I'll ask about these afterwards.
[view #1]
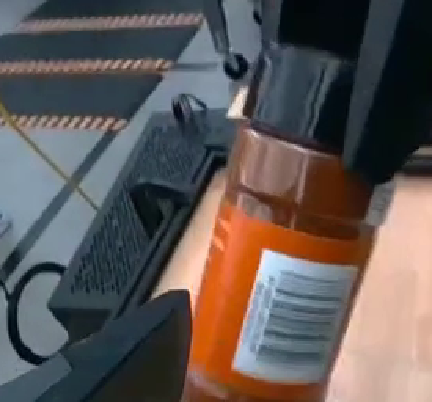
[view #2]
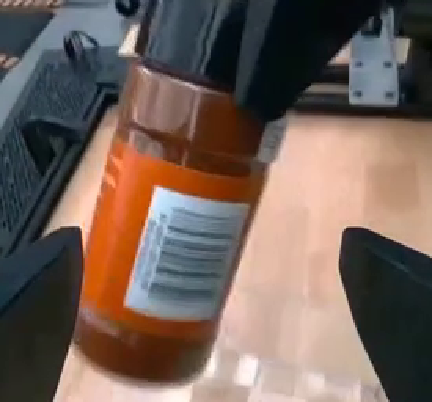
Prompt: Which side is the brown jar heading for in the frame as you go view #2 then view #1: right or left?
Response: right

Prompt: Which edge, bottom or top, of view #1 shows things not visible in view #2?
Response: top

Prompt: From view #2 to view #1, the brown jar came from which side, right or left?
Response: left

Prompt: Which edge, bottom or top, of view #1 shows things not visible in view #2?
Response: top

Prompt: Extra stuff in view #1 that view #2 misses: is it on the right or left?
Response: left

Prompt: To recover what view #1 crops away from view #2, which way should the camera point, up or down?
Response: down

